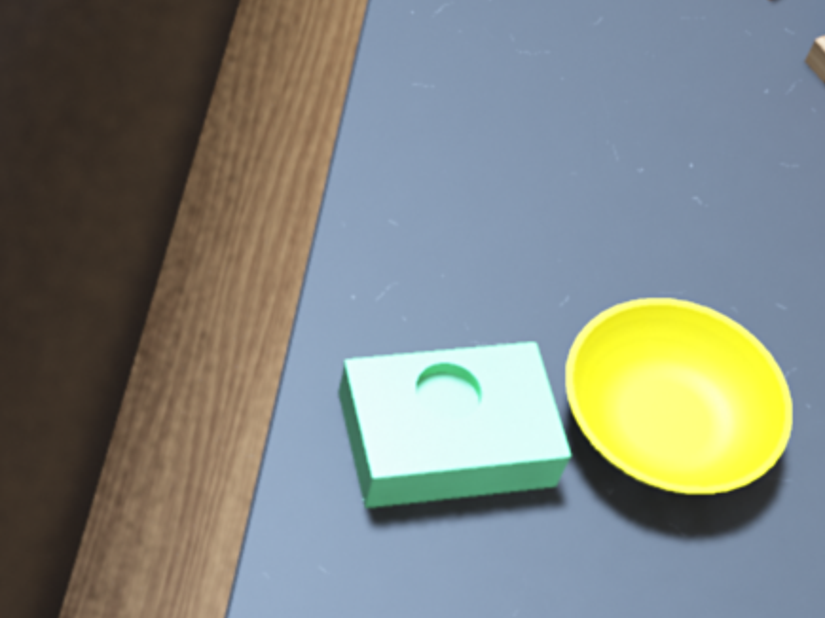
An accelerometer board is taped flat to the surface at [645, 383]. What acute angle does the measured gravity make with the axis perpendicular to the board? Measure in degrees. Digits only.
0
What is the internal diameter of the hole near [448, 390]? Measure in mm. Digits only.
33
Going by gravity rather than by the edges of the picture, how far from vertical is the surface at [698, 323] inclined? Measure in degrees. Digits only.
31
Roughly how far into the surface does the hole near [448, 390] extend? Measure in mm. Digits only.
9
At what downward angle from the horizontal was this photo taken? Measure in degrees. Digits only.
52
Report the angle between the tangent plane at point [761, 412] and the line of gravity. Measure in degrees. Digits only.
40
